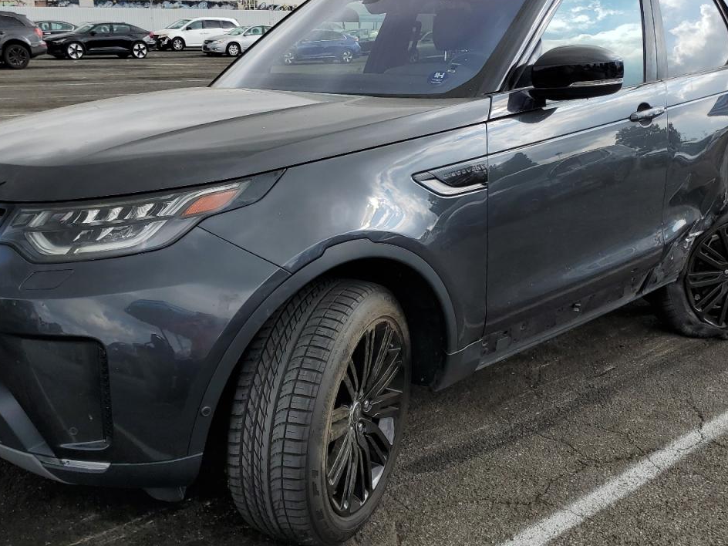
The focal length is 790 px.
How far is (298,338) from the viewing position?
7.19 feet

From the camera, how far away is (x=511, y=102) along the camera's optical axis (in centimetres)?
273

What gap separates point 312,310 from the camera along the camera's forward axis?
7.33 ft

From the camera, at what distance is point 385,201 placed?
2327 millimetres

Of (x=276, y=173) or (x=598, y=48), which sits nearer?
(x=276, y=173)

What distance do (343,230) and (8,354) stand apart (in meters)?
0.92

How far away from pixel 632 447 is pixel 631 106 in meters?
1.36

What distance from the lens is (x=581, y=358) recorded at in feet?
13.1

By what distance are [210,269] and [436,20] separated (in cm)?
164

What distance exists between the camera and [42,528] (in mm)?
2557

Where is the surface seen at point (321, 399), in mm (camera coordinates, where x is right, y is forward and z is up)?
(-117, 2170, -344)

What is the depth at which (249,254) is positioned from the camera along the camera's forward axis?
6.72ft

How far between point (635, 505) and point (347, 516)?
1.04 meters

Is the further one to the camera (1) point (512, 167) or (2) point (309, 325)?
(1) point (512, 167)

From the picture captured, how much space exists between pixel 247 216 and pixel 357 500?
0.99 metres

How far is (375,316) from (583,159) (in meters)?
1.12

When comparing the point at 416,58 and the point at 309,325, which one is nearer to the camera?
the point at 309,325

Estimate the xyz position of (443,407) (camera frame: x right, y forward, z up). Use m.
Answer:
(0.34, 3.43, -0.58)

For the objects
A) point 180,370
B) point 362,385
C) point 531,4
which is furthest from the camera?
point 531,4

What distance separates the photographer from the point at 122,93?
1636cm

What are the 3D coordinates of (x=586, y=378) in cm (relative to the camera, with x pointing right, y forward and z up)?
(105, 376, -49)

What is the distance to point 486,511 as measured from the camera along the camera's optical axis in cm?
270

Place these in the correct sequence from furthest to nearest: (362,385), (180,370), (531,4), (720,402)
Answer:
(720,402) → (531,4) → (362,385) → (180,370)
